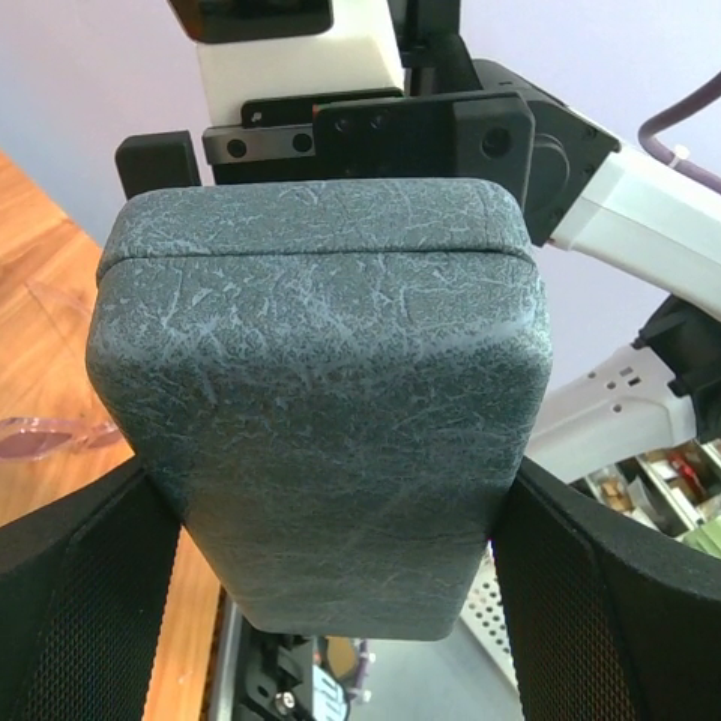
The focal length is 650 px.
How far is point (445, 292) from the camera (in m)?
0.086
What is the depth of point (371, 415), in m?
0.096
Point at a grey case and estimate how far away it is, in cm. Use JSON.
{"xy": [317, 353], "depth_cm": 8.6}
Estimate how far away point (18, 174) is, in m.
0.589
